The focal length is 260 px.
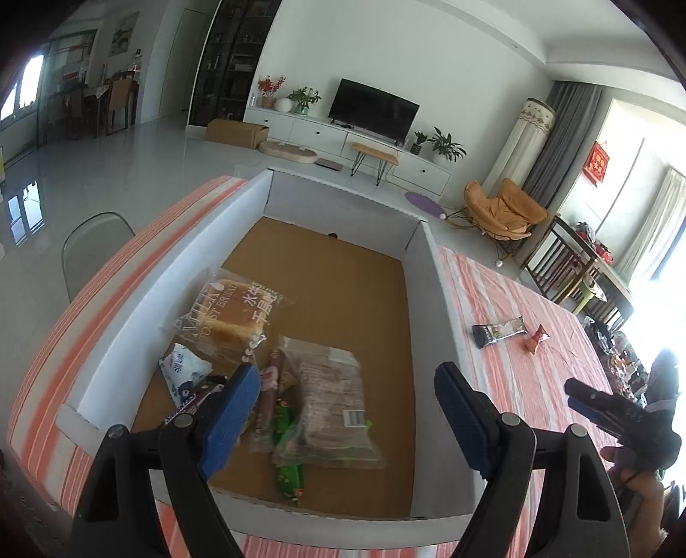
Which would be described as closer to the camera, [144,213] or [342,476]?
[342,476]

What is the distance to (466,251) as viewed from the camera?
200.2 cm

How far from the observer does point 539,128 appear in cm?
175.9

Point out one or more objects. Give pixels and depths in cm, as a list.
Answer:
- small white-and-blue packet (185, 371): 19.7 cm
- green packet (289, 472): 18.1 cm
- white box (433, 300): 31.8 cm
- dark snack stick (269, 394): 21.4 cm
- bread packet (236, 317): 24.1 cm

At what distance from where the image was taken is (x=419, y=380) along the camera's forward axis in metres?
0.292

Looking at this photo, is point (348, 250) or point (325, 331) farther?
point (348, 250)

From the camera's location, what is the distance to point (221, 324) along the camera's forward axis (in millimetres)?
232

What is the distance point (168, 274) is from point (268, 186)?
0.279m

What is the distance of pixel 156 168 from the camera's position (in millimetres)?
1588

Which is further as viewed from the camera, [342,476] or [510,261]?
[510,261]

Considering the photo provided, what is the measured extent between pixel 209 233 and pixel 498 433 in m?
0.320

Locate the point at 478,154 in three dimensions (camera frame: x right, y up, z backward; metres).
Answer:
(1.488, 1.579, -2.401)

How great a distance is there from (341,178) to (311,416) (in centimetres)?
235.1

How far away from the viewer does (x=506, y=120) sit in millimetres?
2073

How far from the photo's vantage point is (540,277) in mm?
2039

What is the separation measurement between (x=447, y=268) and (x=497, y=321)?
0.159 m

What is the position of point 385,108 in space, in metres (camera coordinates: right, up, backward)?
(0.406, 1.941, -2.229)

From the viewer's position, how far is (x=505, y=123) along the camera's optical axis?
6.887 feet
